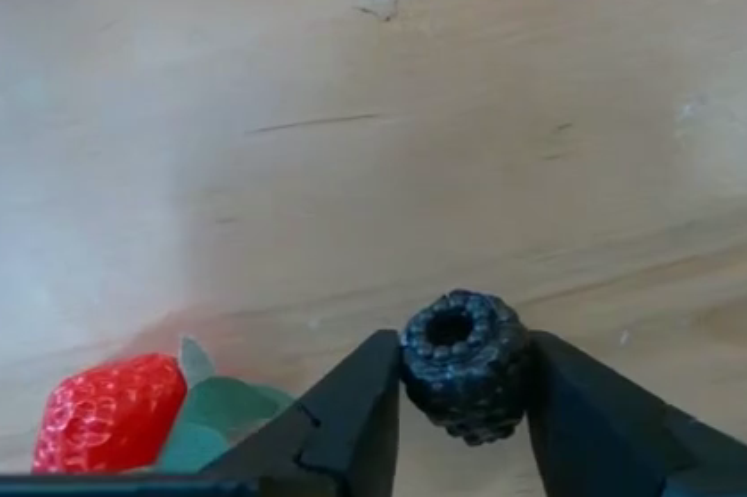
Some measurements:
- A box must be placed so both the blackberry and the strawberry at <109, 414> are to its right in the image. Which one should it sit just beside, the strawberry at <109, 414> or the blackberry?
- The strawberry.
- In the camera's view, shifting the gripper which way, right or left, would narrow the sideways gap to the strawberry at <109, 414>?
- Left.
